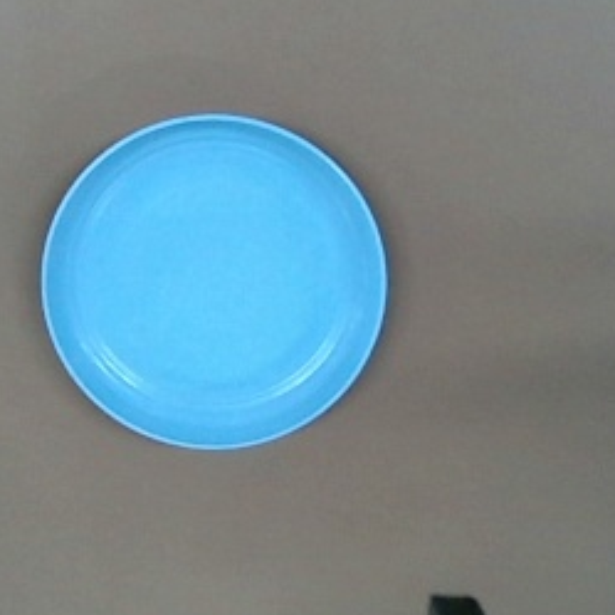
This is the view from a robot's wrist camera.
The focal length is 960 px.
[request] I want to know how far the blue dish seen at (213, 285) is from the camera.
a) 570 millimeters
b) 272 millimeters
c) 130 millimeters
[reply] a
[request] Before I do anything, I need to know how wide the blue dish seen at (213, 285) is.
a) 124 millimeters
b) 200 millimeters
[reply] b
